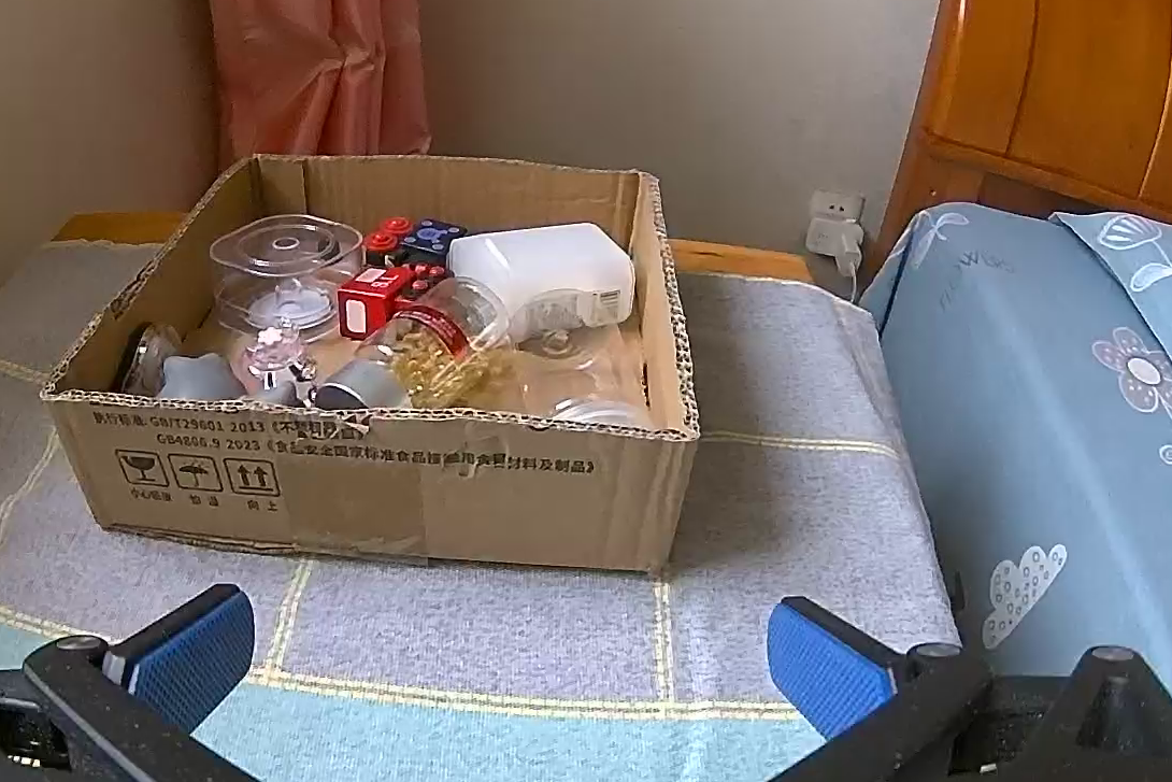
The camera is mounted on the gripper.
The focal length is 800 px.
What's the white plastic container's width, in millimetres? Format: JSON
=> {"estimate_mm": 80}
Is the white plastic container nearer to the camera than the open cardboard box, or the other way round? Format: JSON
=> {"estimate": "open cardboard box"}
What's the z-distance of the grey checked cloth from the camera, in millimetres? Format: JSON
=> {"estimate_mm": 371}
Please give distance of the white plastic container @ x=542, y=267 from the open cardboard box @ x=434, y=492. Give it in millimetres. Format: JSON
=> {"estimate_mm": 156}
